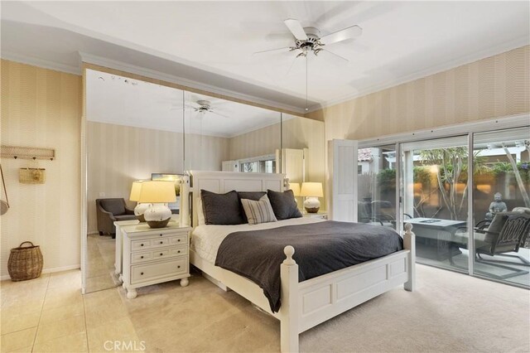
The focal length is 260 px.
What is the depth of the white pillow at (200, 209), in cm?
354.5
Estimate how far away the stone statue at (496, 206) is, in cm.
344.7
